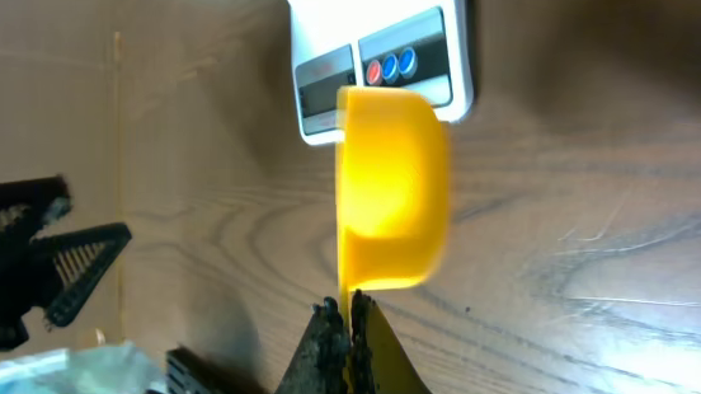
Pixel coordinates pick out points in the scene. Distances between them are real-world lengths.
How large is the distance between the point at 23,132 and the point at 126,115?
18.6cm

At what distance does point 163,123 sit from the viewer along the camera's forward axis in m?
0.643

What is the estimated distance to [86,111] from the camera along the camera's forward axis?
0.834 metres

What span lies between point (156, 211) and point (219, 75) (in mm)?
307

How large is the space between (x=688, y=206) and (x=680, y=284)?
0.102ft

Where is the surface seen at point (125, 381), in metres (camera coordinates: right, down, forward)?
(-0.494, 0.405, 0.886)

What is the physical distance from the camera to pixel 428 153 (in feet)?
0.337

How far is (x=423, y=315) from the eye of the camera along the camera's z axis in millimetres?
264

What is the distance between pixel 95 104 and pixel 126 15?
0.644 feet

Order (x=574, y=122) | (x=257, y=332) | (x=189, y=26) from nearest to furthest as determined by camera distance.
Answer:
(x=574, y=122), (x=257, y=332), (x=189, y=26)

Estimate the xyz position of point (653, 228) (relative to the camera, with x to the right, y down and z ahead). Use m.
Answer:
(0.125, 0.013, 0.174)

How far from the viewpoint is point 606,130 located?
0.186 metres

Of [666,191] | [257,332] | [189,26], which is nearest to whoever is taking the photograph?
[666,191]

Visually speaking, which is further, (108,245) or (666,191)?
(108,245)

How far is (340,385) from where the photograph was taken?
0.207ft

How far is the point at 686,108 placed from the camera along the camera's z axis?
16.5 cm

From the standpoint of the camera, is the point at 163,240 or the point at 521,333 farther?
the point at 163,240

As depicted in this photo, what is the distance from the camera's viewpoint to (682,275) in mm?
167

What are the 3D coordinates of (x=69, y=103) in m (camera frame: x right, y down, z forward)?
(-0.579, -0.192, 0.814)

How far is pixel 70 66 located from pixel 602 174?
969 millimetres

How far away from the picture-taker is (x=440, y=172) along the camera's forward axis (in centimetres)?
10.4

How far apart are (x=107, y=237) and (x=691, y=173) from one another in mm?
336

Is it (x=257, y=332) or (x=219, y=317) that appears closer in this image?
(x=257, y=332)
